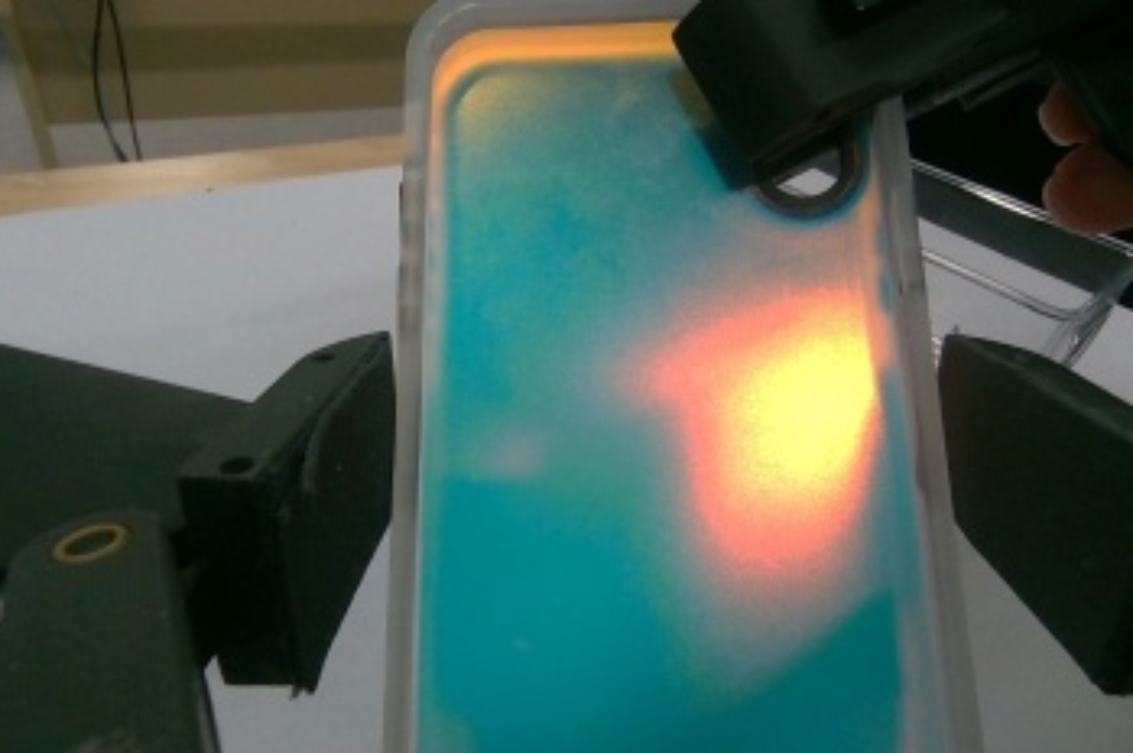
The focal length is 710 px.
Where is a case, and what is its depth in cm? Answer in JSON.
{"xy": [673, 582], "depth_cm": 8.3}
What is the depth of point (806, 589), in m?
0.082
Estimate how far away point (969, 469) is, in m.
0.086
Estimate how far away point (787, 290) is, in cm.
9.2
